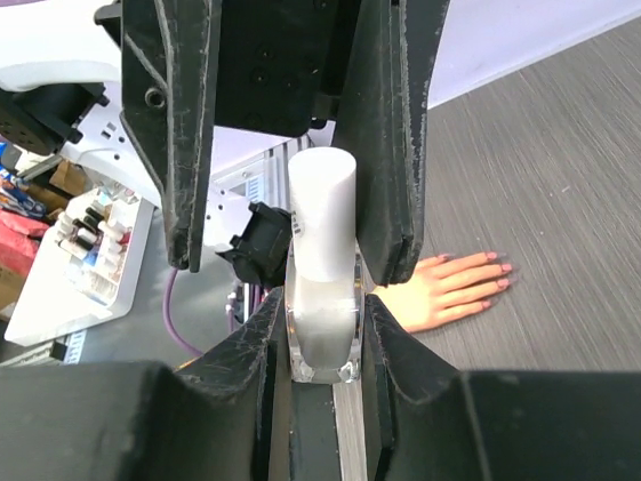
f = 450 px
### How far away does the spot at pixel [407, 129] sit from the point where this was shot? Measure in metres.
0.103 m

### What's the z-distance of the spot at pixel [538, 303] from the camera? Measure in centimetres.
47.0 cm

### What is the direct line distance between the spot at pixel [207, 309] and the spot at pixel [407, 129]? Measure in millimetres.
645 mm

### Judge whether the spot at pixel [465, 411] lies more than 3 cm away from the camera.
Yes

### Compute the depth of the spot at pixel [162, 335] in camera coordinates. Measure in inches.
28.1 in

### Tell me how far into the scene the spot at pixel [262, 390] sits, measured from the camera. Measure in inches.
2.9 in

